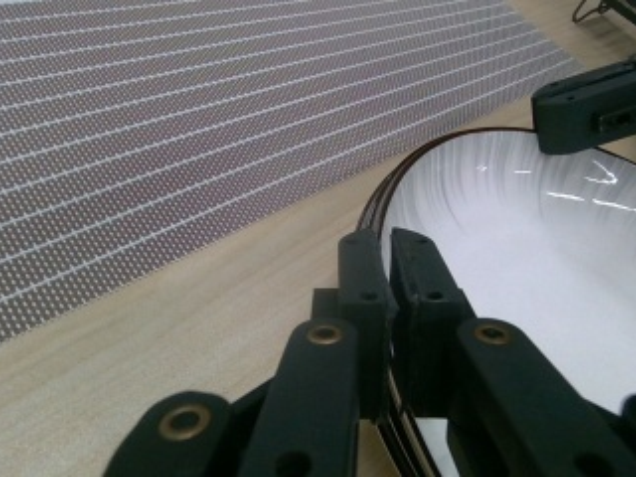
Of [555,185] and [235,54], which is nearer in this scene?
[555,185]

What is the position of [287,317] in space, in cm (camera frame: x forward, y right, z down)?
(15.3, -1.1, 2.8)

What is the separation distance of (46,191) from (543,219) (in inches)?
7.91

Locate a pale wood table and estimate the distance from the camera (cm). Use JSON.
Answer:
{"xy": [167, 328], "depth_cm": 13.9}

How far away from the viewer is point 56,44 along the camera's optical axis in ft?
0.637

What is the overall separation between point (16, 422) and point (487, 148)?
187 mm

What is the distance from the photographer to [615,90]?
0.500ft

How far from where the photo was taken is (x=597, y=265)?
0.620ft

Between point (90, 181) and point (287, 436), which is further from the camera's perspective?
point (90, 181)

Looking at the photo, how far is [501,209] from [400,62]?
0.406ft

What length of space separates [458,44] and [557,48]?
0.356 ft

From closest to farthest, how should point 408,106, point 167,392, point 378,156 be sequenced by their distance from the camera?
point 167,392
point 378,156
point 408,106

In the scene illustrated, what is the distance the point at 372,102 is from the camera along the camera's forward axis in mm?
232

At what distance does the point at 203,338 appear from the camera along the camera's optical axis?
0.462 feet

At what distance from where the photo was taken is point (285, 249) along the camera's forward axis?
0.167 meters

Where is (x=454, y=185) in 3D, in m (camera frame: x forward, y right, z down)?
(0.179, 0.058, -0.022)

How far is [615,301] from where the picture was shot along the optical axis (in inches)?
7.21

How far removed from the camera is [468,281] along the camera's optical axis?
0.175 m

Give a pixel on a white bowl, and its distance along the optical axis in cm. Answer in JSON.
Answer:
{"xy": [595, 289], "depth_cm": 18.5}
